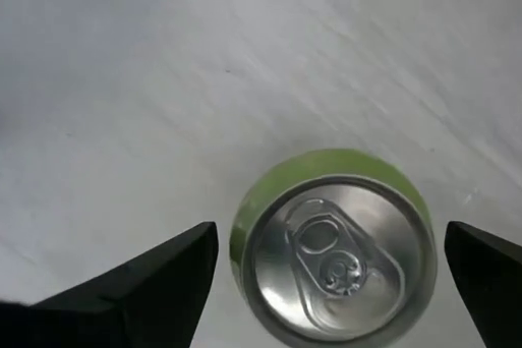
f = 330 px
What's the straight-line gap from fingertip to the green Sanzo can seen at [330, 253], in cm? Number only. 1.6
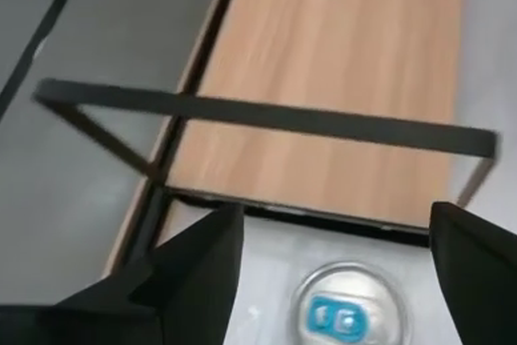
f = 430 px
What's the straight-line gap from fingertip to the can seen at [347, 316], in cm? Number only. 8.3
